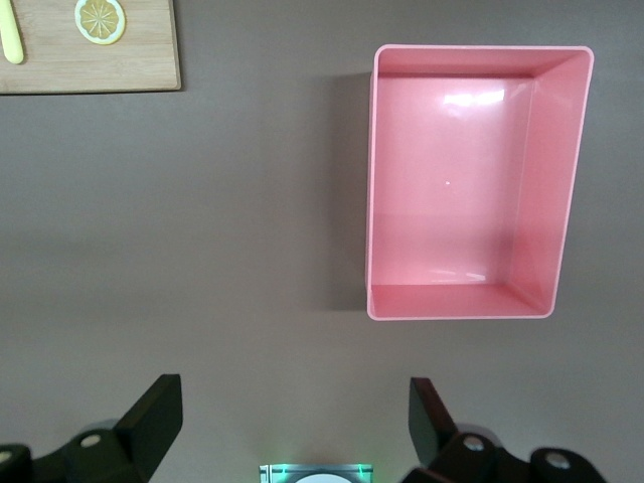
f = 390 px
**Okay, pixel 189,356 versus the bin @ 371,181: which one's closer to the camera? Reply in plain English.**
Closer: the bin @ 371,181

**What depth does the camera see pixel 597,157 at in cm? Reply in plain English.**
It's about 54.8 centimeters away.

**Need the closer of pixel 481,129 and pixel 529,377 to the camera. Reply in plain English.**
The closer one is pixel 481,129.

